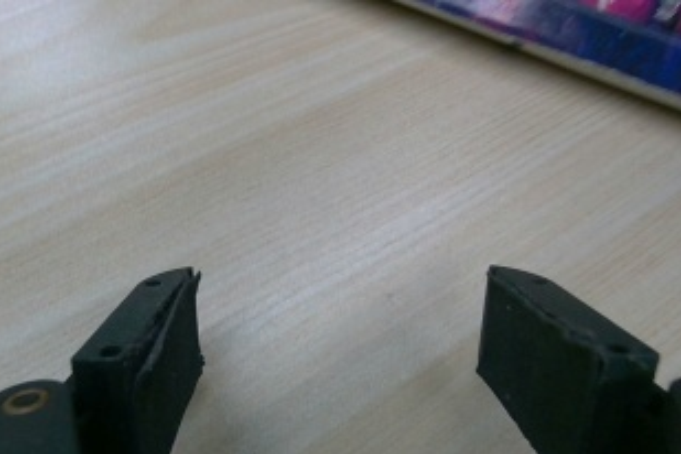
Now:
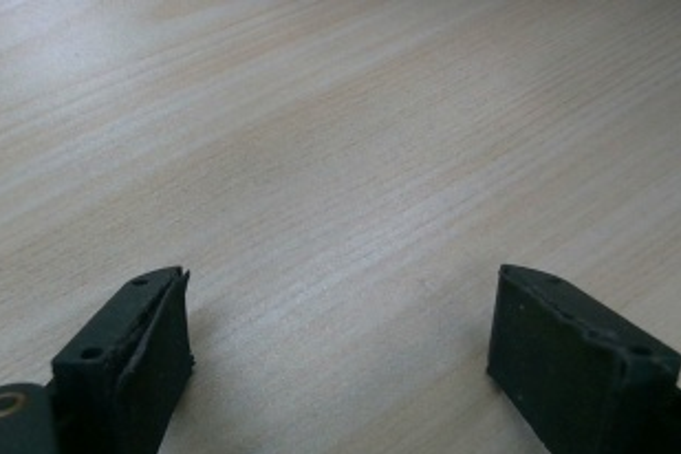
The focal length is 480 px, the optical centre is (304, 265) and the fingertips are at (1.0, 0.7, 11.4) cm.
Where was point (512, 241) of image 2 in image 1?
[472, 259]
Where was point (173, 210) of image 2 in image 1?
[156, 224]
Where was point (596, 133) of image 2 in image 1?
[548, 162]
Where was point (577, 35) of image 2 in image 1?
[532, 71]
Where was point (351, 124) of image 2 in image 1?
[326, 147]
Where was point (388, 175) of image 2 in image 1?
[360, 196]
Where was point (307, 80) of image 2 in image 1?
[285, 104]
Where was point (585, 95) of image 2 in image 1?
[539, 127]
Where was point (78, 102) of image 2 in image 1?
[65, 117]
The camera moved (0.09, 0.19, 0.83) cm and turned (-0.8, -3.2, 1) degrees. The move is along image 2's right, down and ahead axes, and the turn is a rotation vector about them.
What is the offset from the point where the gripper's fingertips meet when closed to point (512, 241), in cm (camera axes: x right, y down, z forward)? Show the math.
Match in image 1: (472, 259)
Lens distortion: small
Corrected for the turn = (472, 259) rotated by (0.8, 3.2, -1) degrees = (503, 249)
Shift in x = 503 - 512 = -9 px, too small to triangulate
Estimated depth ≈ 11.9 cm
Right of the camera = (x - centre x) · depth / focal length = (512 - 304) · 11.9 / 480 = 5.2 cm
Down from the camera = (y - centre y) · depth / focal length = (241 - 265) · 11.9 / 480 = -0.6 cm
From the fingertips = (right, down, depth) - fingertips = (5.2, -0.6, 11.9) - (1.0, 0.7, 11.4) = (4.2, -1.3, 0.5) cm
Would the fingertips close on that exact spot? maybe
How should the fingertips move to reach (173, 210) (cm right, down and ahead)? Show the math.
Match in image 1: (156, 224)
Lens distortion: small
Corrected for the turn = (156, 224) rotated by (0.8, 3.2, -1) degrees = (184, 220)
Shift in x = 184 - 173 = 11 px
Pixels from centre = 184 - 304 = -120 px
Depth = (focal length · move right - pixels from centre · move ahead) / shift = (480 · 0.09 - (-120) · 0.83) / 11 = (43.2 - (-99.6)) / 11 = 142.8 / 11 = 13.0 cm
Right of the camera = (x - centre x) · depth / focal length = (173 - 304) · 13.0 / 480 = -3.5 cm
Down from the camera = (y - centre y) · depth / focal length = (210 - 265) · 13.0 / 480 = -1.5 cm
From the fingertips = (right, down, depth) - fingertips = (-3.5, -1.5, 13.0) - (1.0, 0.7, 11.4) = (-4.5, -2.2, 1.6) cm
Would the fingertips close on that exact spot? no
